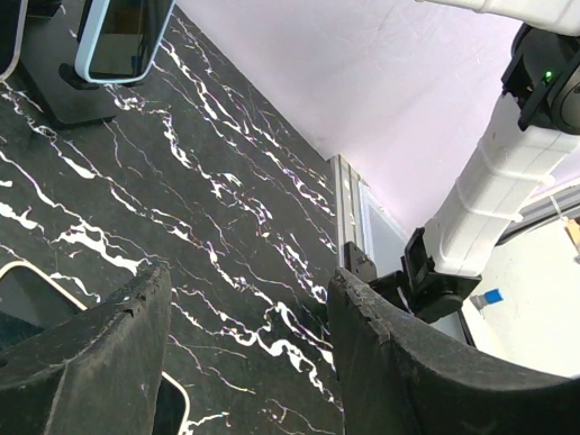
> From this vantage point, how far off is the spot at (416, 260)? Measure in centimeters.
57.0
> the depth at the spot at (500, 5)? Measure in centimeters.
32.9
> what depth is the spot at (561, 286) at
Measure in centimeters.
241.7
> Who's farther from the camera here, the spot at (418, 271) or the spot at (288, 369)?
spot at (418, 271)
